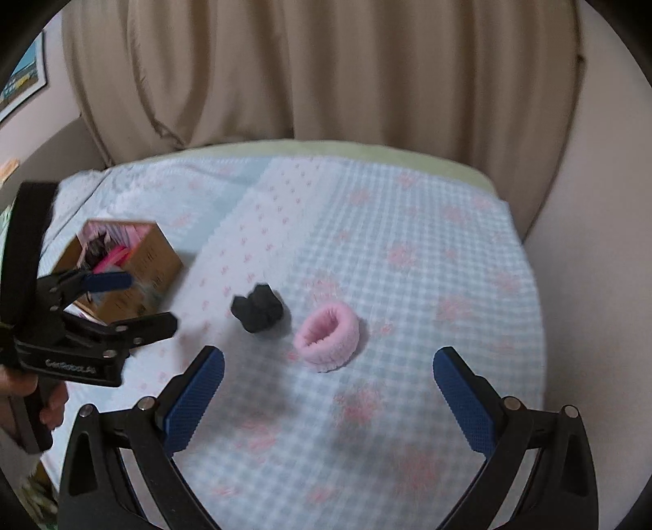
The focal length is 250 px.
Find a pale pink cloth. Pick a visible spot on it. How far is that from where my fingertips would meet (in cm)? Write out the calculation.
Where the fingertips would meet: at (328, 347), depth ≈ 12.9 cm
Pale pink cloth: at (327, 339), depth ≈ 21.4 cm
Ahead = object depth - fingertip depth = 21.4 - 12.9 = 8.5 cm
Right of the fingertips ≈ 0.0 cm
Down from the fingertips ≈ 1.6 cm
Straight-line distance = √(ahead² + right² + down²) = √(8.5² + 0.0² + 1.6²) = 8.6 cm
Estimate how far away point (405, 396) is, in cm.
21.2
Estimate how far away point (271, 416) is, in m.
0.211
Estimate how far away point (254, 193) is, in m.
0.438
